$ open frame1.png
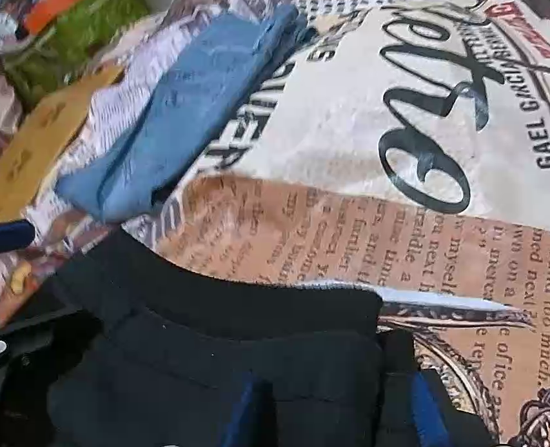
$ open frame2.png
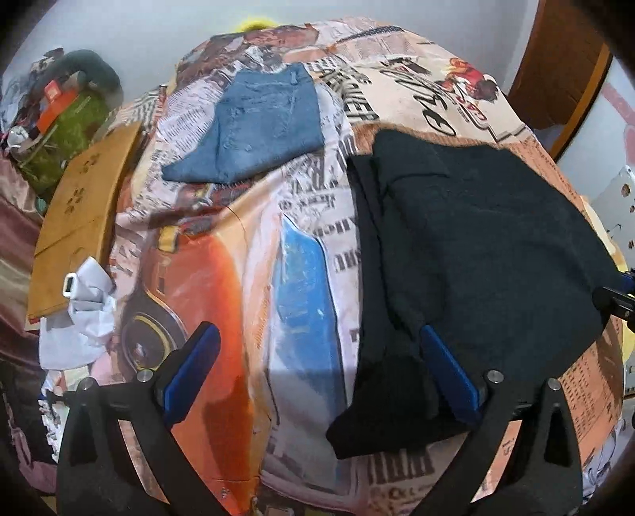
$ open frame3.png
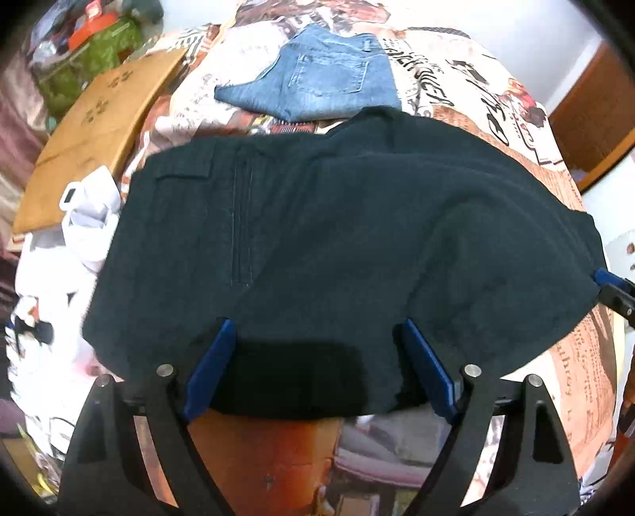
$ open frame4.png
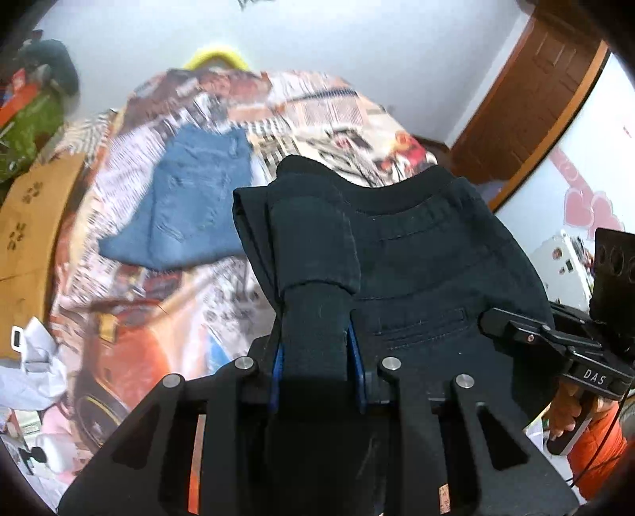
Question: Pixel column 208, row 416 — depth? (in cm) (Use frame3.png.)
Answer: 10.3 centimeters

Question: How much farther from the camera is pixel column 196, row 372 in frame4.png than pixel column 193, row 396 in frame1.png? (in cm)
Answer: 8.2 centimeters

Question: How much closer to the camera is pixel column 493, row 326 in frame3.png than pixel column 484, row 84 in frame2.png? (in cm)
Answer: 24.2 centimeters

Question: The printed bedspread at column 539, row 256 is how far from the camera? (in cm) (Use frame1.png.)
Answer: 17.3 centimeters

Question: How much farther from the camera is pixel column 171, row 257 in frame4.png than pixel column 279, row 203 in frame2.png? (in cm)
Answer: 4.2 centimeters

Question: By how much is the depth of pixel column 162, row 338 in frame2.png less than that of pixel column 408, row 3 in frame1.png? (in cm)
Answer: 19.8 centimeters

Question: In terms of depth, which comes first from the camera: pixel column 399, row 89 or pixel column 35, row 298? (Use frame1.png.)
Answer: Pixel column 35, row 298

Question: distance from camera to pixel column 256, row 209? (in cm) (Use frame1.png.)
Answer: 24.7 centimeters

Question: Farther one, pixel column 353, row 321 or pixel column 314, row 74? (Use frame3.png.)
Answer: Pixel column 314, row 74

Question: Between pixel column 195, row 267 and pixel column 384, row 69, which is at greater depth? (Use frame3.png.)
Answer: Pixel column 384, row 69

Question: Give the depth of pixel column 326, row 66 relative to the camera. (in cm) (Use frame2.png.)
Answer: 44.8 centimeters

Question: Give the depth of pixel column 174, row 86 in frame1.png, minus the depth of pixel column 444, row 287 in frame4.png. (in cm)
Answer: 32.9 centimeters

